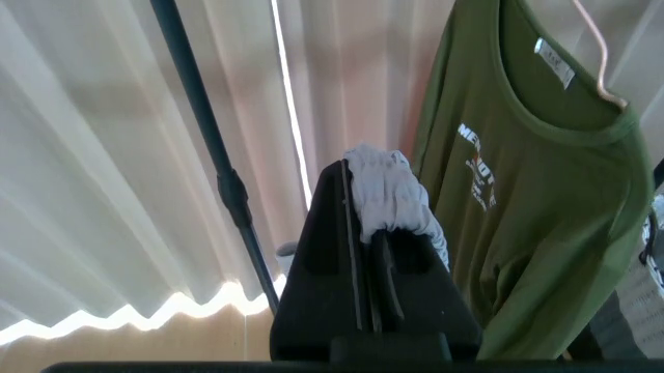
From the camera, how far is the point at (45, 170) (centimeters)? Depth: 60.8cm.
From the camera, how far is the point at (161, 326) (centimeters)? Depth: 105.6cm.
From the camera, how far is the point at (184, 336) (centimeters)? Depth: 103.1cm.
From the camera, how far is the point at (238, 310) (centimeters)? Depth: 107.6cm.
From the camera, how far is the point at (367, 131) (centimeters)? Depth: 66.3cm.
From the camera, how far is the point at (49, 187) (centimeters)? Depth: 63.6cm.
